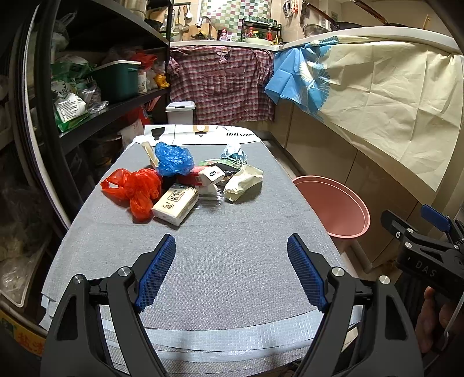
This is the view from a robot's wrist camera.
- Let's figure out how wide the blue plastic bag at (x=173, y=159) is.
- 2.5 inches
